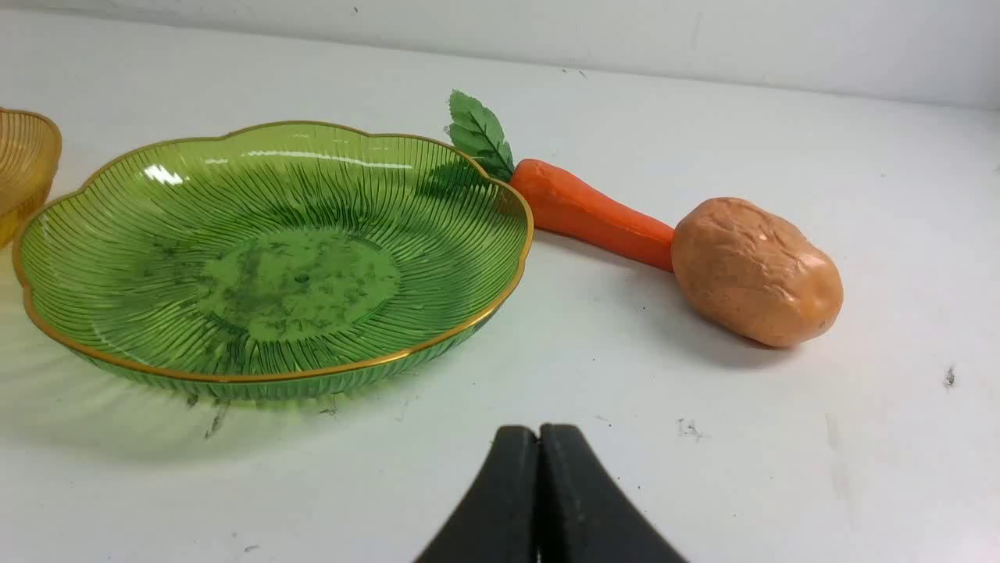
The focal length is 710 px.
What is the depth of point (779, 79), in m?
0.75
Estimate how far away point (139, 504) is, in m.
0.28
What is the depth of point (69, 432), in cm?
30.1
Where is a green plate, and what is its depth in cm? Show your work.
Pixel: (94, 257)
Endpoints: (24, 306), (532, 220)
Apparent size = √((532 - 24)² + (306 - 220)²) = 515 px
True size ≈ 24.3 cm
Distance from the camera = focal length · true size / apparent size = 710 · 24.3 / 515 = 33.5 cm
